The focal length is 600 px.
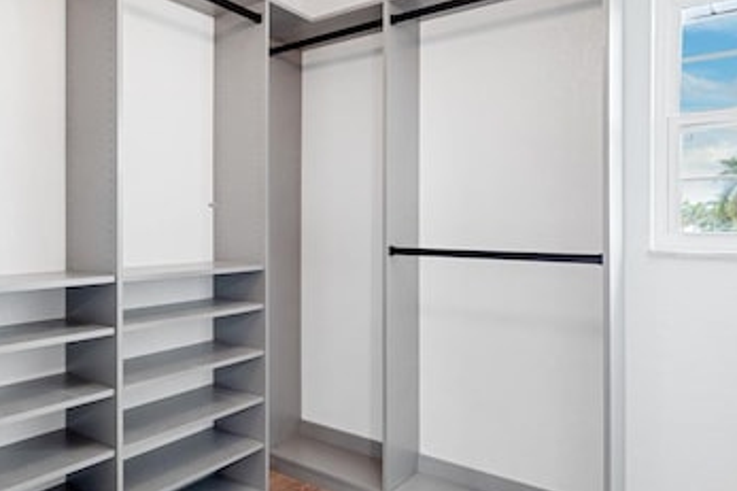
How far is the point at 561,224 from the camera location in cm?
279

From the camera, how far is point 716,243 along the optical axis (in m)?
2.50

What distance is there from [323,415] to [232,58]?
6.61 feet

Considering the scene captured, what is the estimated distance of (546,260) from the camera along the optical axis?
8.19ft

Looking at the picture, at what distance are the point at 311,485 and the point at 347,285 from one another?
105cm

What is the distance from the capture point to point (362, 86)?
3267 millimetres

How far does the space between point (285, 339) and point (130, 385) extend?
132cm

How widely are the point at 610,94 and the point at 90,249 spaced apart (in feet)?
6.47

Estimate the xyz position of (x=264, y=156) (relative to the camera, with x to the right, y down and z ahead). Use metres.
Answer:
(-0.49, -0.41, 2.69)

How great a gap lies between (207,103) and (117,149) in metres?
0.94

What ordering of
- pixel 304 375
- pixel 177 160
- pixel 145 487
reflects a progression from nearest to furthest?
pixel 145 487, pixel 177 160, pixel 304 375

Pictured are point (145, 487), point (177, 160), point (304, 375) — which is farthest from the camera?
point (304, 375)

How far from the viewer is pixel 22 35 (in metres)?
2.04

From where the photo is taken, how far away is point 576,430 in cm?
278

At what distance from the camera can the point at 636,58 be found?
8.36 feet

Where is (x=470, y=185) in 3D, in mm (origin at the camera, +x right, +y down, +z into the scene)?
(457, -287, 2982)

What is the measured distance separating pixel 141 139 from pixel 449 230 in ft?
5.02

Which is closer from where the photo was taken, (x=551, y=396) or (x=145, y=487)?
(x=145, y=487)

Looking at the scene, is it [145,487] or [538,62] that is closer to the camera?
[145,487]

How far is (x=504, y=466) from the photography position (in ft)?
9.67

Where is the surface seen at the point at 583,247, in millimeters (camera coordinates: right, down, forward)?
(873, 4, 2736)

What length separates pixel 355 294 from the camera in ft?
11.0
